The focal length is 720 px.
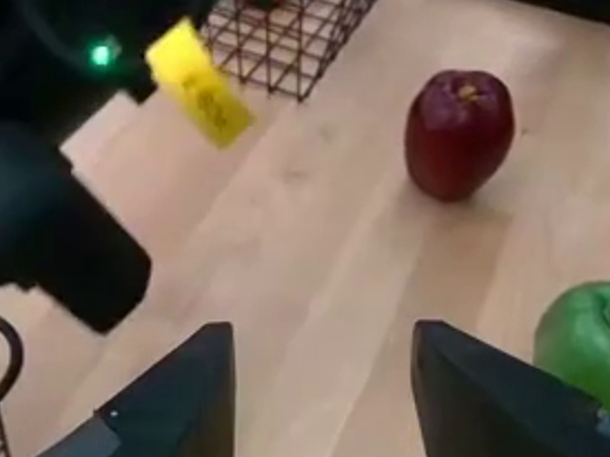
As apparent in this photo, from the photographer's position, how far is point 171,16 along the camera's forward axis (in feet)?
0.802

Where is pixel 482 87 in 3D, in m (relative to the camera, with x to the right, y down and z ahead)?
(0.112, -0.089, 0.467)

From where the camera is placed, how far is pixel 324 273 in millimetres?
457

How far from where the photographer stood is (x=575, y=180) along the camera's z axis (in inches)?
21.01

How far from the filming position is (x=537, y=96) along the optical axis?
1.966 feet

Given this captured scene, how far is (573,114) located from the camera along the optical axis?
58.7 cm

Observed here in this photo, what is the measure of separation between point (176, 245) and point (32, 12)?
0.259 m

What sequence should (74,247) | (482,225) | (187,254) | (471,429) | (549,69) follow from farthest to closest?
(549,69) → (482,225) → (187,254) → (74,247) → (471,429)

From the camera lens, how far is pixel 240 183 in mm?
506

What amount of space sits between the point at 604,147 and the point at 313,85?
8.96 inches

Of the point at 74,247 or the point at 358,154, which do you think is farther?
the point at 358,154

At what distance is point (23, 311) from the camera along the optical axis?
418 millimetres

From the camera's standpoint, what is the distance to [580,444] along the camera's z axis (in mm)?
69

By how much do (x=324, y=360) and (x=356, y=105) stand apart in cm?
23.7

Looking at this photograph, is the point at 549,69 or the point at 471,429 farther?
the point at 549,69

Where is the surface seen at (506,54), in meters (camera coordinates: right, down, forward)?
(0.173, -0.150, 0.636)

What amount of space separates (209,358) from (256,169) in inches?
16.91

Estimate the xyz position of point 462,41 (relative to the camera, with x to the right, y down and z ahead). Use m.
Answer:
(0.137, -0.164, 0.645)

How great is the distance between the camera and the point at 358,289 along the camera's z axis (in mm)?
451

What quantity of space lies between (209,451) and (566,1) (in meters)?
0.695

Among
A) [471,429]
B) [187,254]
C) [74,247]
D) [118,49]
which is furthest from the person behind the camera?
[187,254]

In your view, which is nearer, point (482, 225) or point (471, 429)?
point (471, 429)

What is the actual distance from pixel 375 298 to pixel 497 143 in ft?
0.416
